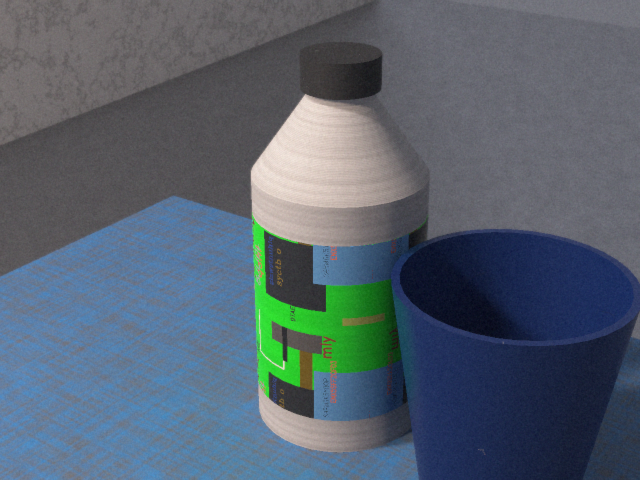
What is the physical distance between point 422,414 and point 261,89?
140.89 inches

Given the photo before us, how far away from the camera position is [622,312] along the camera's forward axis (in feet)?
1.163

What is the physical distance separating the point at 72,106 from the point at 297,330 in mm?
3339

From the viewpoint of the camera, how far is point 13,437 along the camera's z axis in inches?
16.31

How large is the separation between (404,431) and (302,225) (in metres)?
0.105

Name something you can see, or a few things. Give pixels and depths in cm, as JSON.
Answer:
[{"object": "bottle", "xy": [334, 256], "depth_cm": 36.7}]

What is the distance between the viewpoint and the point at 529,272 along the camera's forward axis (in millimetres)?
391

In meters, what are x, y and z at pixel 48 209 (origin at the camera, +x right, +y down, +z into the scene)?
(-0.760, -0.085, 2.870)

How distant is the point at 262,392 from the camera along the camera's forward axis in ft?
1.371

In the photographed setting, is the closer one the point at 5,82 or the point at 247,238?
the point at 247,238

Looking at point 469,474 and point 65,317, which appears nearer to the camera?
point 469,474

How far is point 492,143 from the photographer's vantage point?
10.937 feet

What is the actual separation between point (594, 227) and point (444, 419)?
250.3cm

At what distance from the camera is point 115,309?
0.508 m

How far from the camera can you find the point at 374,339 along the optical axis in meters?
0.385

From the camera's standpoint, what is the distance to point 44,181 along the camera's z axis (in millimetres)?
3056

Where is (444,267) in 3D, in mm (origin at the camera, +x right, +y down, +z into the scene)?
(47, 10, 386)

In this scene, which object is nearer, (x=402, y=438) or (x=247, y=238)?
(x=402, y=438)
